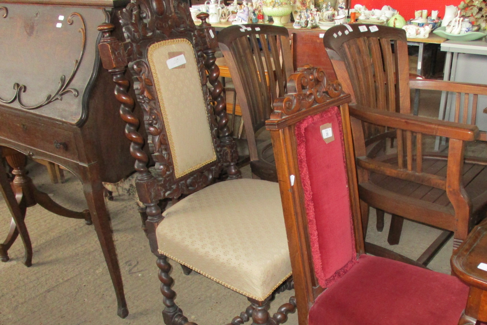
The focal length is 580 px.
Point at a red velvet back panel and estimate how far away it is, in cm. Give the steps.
Location: (326, 196)
Edges: (318, 114), (334, 282)
Apparent size = sqrt((334 - 318)^2 + (282 - 114)^2) = 169 px
Actual size: about 47.6 cm
Distance = focal length * actual size / apparent size = 580 * 47.6 / 169 = 163.4 cm
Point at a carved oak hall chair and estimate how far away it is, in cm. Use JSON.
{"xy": [192, 169], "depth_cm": 198.4}
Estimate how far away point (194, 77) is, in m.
1.940
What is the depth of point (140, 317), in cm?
221.5
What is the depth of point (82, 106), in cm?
184.6
